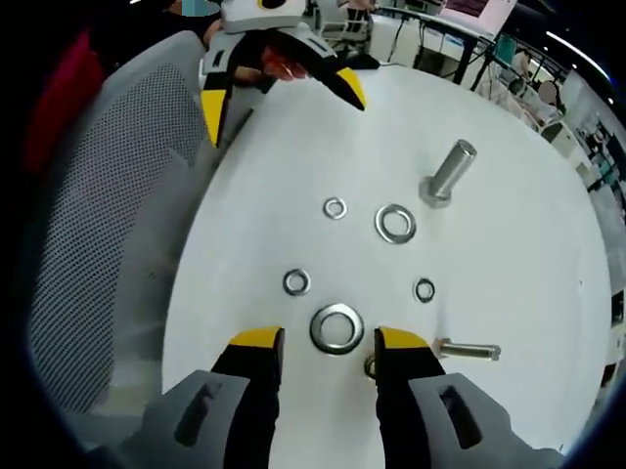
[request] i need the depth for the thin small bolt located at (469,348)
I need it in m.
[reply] 0.085 m
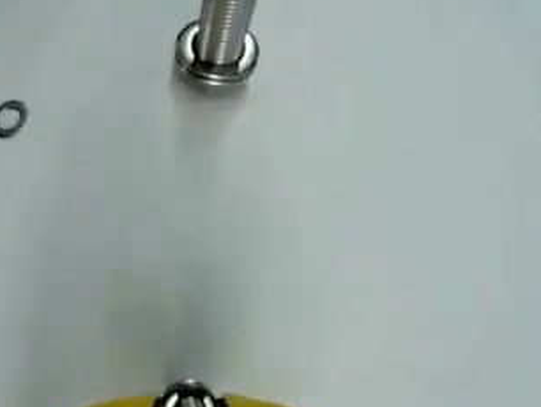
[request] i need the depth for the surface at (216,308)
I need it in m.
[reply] 0.134 m
